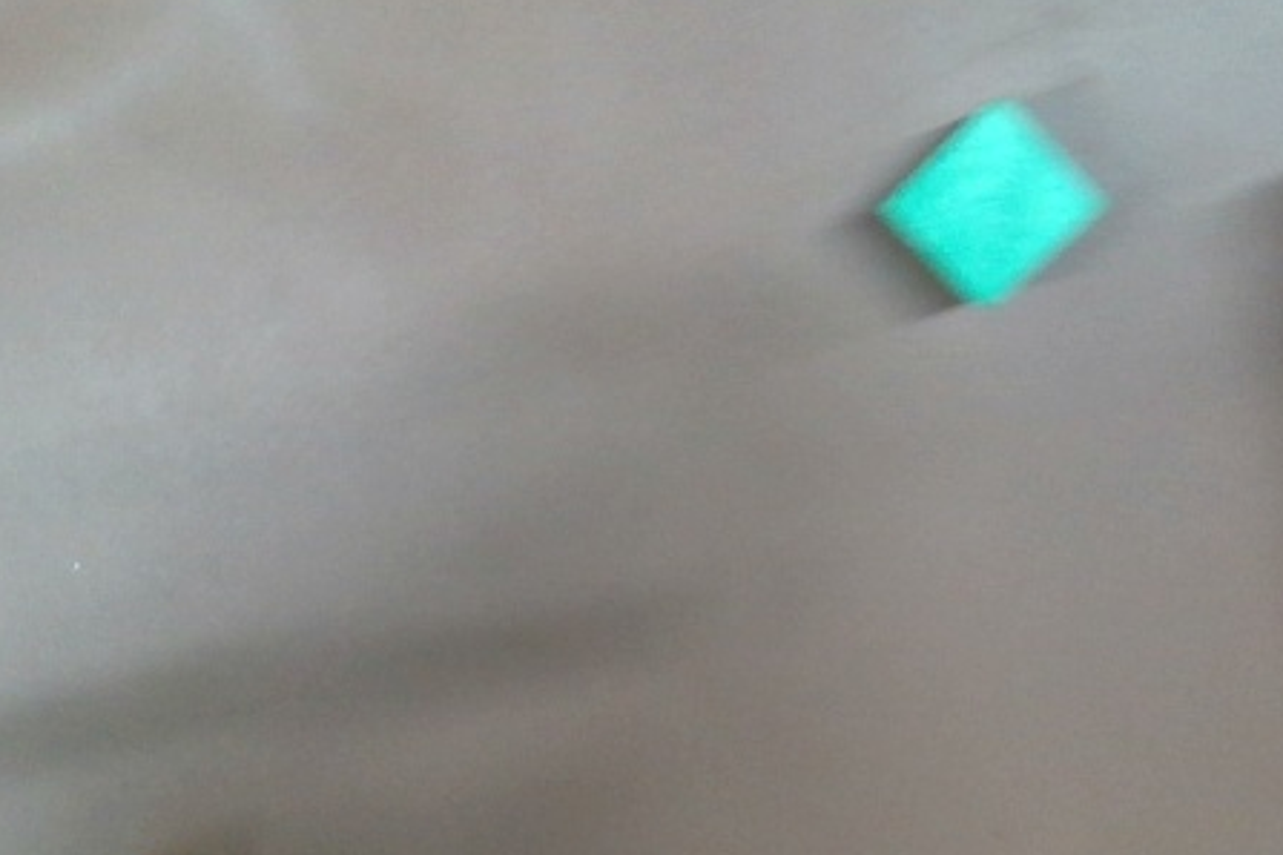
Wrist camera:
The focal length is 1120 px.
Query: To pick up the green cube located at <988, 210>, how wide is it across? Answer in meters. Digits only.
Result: 0.055
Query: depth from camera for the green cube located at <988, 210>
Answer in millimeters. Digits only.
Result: 366
